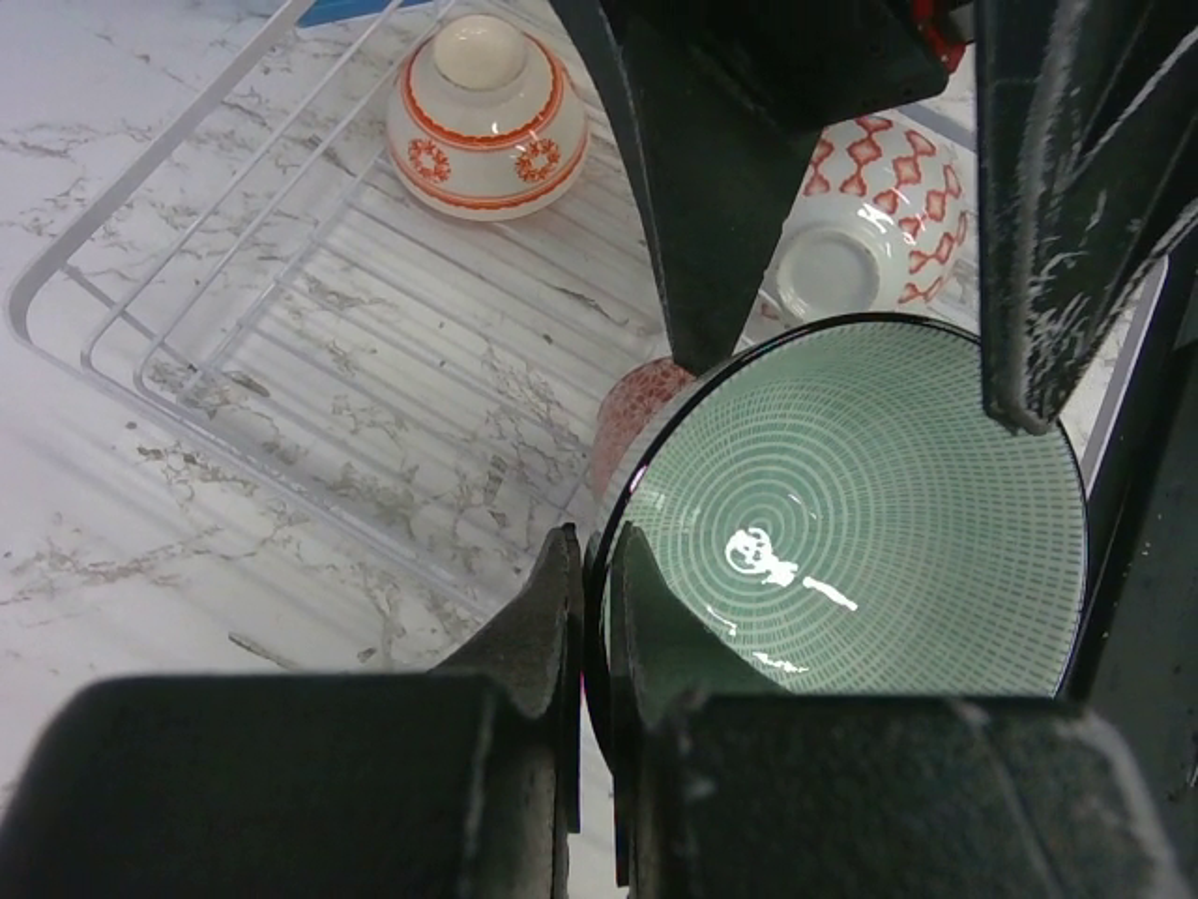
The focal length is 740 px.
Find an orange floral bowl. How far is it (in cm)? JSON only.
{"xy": [489, 132], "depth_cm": 36.5}
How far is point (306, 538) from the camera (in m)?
0.366
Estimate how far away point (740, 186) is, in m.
0.183
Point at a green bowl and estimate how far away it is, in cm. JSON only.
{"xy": [830, 501], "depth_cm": 17.6}
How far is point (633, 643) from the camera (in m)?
0.088
